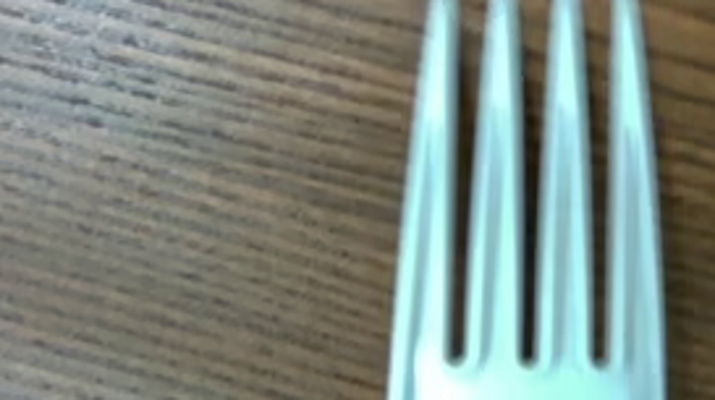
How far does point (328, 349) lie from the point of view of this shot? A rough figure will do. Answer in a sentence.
From the viewpoint of this photo, point (328, 349) is 4 in away.
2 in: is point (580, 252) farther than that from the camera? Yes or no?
Yes
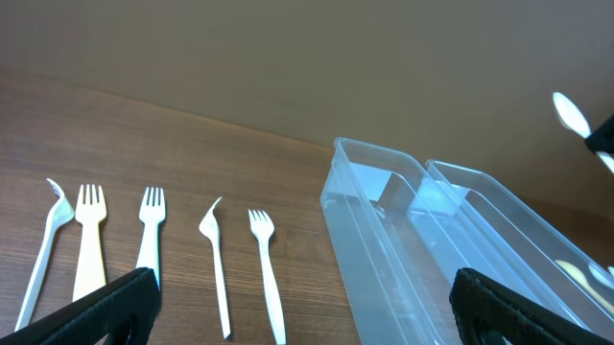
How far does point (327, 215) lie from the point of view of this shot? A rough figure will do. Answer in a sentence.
From the viewpoint of this photo, point (327, 215) is 17 in away.
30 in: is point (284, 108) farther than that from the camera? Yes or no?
No
